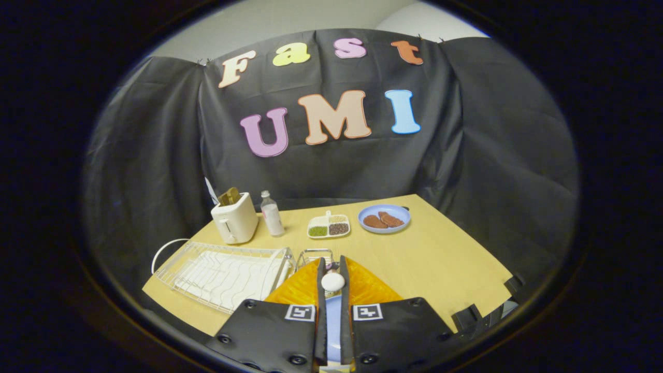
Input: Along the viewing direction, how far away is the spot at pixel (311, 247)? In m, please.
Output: Roughly 0.543 meters from the viewpoint.
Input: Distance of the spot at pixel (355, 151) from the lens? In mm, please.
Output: The spot at pixel (355, 151) sits about 890 millimeters away.
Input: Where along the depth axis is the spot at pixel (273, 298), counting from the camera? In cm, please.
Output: I'd say 7.8 centimeters.
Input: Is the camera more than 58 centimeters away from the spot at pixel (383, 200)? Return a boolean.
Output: true
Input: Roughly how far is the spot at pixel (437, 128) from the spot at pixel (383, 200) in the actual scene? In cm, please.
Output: The distance is about 59.0 centimeters.
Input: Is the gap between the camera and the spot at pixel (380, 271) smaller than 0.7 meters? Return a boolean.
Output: true
